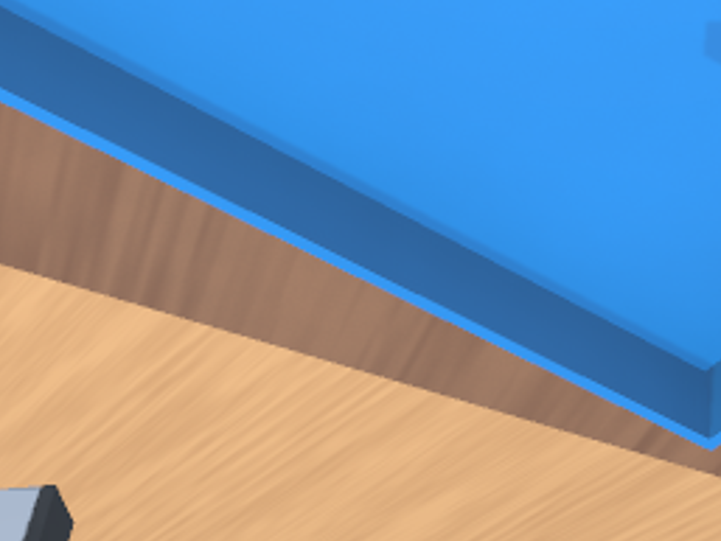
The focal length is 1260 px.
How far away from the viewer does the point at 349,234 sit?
0.25 meters

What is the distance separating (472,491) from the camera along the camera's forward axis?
0.33m

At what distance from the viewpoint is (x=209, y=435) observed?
330 millimetres

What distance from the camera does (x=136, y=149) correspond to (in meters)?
0.23

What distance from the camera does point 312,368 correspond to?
304 mm

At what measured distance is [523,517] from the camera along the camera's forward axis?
1.112ft

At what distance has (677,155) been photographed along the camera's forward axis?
0.769 feet
